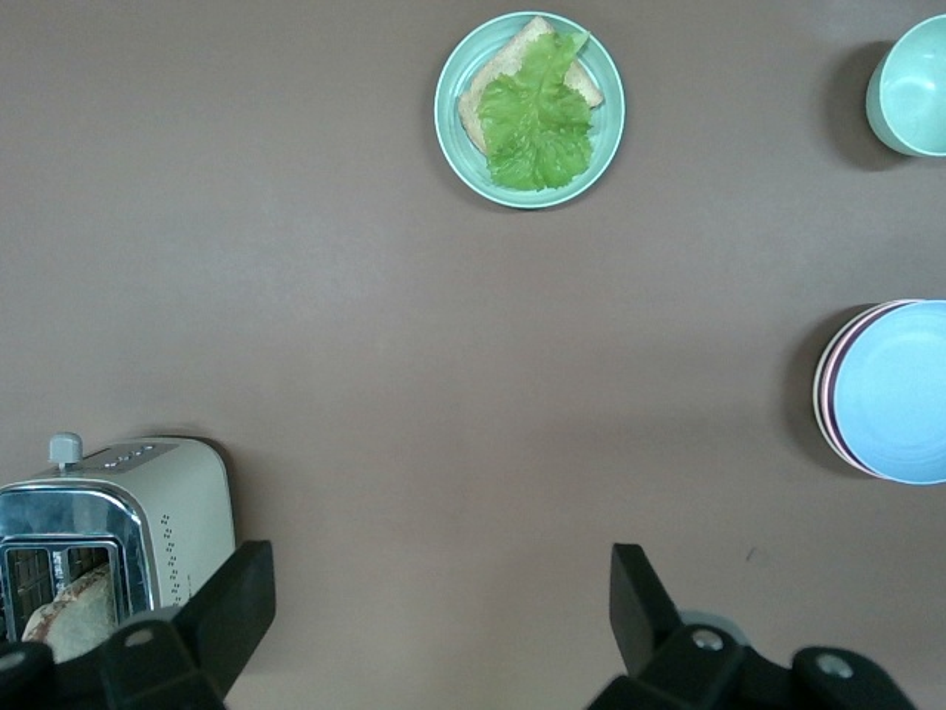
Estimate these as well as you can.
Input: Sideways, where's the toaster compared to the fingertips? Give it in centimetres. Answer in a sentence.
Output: Lining my fingers up with the toaster takes a sideways move of 29.2 centimeters to the left.
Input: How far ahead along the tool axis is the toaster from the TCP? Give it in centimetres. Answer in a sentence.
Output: Ignoring sideways offset, the toaster is ahead of the fingertips along the tool axis by 31.6 centimeters.
